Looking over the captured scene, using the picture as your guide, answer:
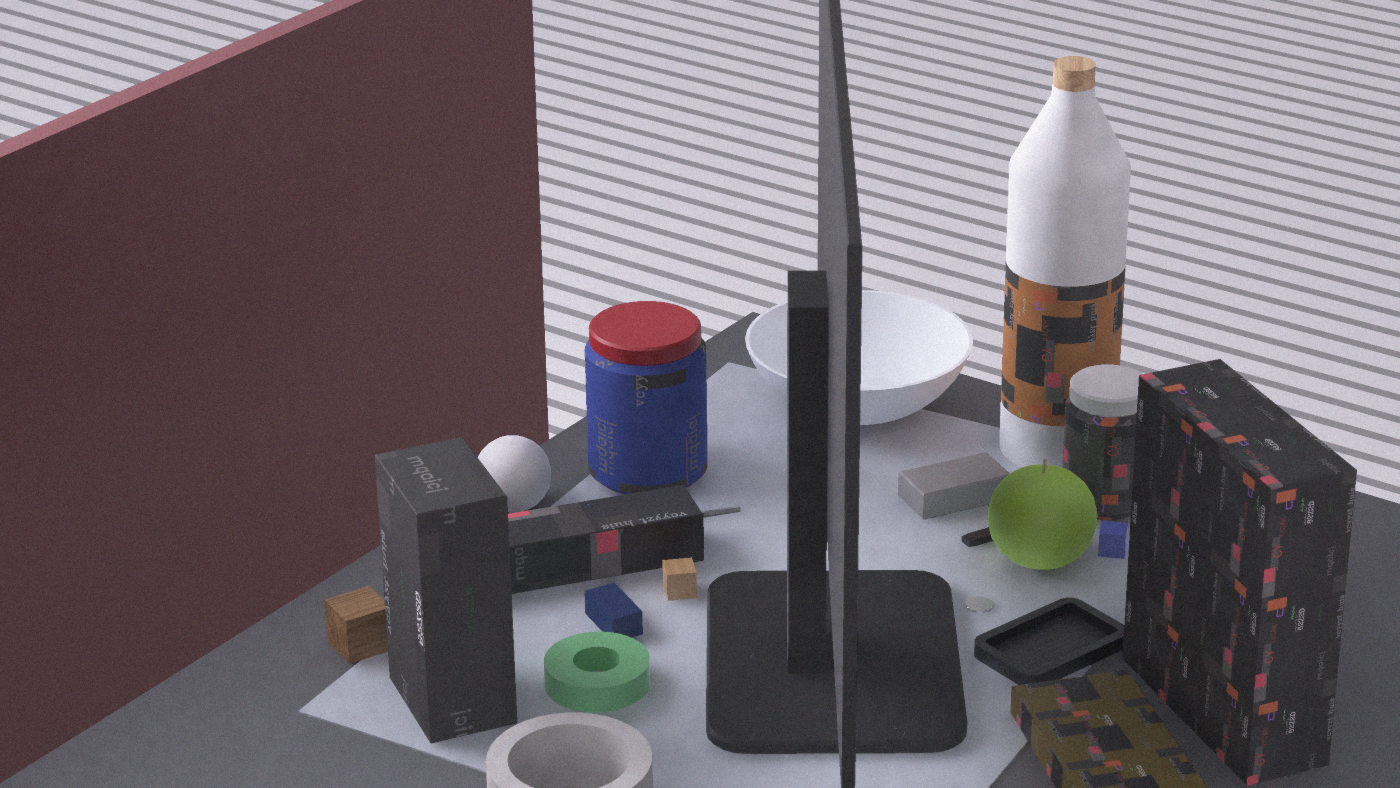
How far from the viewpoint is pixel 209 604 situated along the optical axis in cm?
249.3

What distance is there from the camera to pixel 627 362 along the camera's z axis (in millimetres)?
2271

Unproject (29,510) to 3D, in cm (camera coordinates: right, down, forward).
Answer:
(-49.2, 8.5, 229.5)

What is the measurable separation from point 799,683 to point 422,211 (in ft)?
2.246

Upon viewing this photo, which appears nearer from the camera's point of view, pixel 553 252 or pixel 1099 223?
pixel 1099 223

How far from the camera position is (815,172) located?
4789 mm

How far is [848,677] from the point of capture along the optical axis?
1.783m

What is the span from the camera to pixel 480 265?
267.2 cm

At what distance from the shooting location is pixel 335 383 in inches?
100.45

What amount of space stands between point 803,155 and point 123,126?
2.648 m

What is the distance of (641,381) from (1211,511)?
487 millimetres

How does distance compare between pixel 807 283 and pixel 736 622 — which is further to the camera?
pixel 736 622

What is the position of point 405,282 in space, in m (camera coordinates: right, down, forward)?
(-0.244, -0.092, 2.593)

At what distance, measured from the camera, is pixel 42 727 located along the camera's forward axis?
2.369 metres

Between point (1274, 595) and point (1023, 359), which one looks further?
point (1023, 359)

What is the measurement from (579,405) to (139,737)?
208.3 centimetres

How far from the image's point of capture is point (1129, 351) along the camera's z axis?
166.53 inches
